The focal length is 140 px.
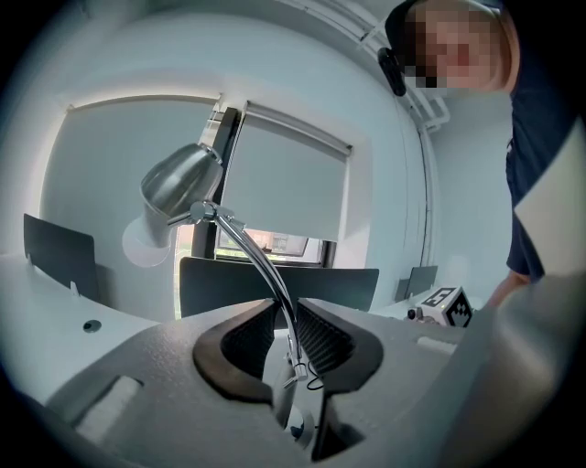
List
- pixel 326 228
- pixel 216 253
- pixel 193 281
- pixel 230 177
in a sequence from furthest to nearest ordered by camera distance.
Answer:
pixel 326 228, pixel 216 253, pixel 230 177, pixel 193 281

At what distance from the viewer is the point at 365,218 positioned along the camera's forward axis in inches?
27.51

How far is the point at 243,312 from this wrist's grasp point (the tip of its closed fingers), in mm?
49

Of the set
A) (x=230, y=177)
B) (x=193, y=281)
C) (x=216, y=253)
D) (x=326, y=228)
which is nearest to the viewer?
(x=193, y=281)

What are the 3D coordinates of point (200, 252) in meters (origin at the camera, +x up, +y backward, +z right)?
(-0.100, -0.603, -0.443)

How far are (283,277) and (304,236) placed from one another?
362 mm

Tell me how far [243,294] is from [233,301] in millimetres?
37

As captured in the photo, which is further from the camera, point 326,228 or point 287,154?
point 326,228

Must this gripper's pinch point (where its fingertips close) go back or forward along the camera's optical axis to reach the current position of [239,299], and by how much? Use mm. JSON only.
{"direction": "forward", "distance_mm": 265}

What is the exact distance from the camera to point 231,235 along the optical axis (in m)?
0.096

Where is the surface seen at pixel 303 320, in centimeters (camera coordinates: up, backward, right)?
(-6.9, -9.7, 0.9)

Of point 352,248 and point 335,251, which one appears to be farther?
point 335,251

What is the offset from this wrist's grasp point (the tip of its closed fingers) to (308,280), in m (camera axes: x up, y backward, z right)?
(-0.110, -0.345, 0.049)

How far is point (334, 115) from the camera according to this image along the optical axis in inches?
24.11

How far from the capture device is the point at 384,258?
760mm

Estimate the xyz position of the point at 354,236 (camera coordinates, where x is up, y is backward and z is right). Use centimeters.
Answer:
(-2.2, -75.0, 36.3)

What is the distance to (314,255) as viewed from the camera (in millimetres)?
1023

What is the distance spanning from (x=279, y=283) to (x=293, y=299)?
0.383m

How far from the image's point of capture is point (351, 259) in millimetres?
752

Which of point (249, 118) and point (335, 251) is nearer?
point (249, 118)

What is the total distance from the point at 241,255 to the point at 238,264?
1.928 ft

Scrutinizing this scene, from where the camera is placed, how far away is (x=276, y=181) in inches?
26.53

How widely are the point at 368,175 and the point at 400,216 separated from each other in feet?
1.408

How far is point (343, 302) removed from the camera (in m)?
0.527

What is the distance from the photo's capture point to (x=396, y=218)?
0.819 meters

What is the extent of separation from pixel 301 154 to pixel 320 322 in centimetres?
80.8

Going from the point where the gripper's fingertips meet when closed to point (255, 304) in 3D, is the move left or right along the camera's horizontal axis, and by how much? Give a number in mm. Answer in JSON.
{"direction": "left", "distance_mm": 36}
